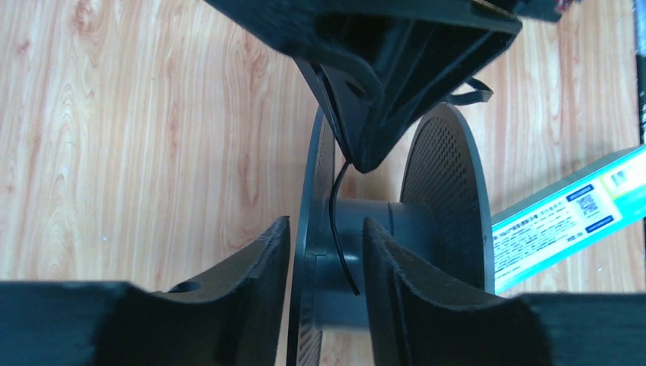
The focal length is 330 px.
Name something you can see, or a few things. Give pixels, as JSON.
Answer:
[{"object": "cable", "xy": [333, 217]}, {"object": "hub", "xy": [388, 229]}]

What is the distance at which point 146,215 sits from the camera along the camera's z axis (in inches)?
12.52

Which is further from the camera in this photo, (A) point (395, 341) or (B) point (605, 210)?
(B) point (605, 210)

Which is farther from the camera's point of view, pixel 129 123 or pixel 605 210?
pixel 129 123

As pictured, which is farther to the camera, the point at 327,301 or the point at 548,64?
the point at 548,64

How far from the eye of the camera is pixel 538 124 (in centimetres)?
30.7

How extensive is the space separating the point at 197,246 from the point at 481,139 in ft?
0.942

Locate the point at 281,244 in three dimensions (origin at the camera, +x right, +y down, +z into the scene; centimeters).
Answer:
(-1.6, 2.0, 11.4)

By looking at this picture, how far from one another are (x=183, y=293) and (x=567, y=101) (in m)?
0.366

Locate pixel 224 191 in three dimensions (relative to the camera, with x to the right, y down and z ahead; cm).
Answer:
(-10.1, 0.6, 31.6)

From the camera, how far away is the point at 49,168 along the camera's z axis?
328 mm

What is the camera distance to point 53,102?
1.101 feet

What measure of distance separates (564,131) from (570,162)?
30 millimetres

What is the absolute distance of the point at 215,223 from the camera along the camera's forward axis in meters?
0.314

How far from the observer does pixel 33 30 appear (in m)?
0.345

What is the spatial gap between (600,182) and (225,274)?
300 millimetres

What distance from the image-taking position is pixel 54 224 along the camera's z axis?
0.322 m

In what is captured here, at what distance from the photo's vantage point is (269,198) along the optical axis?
1.028 ft
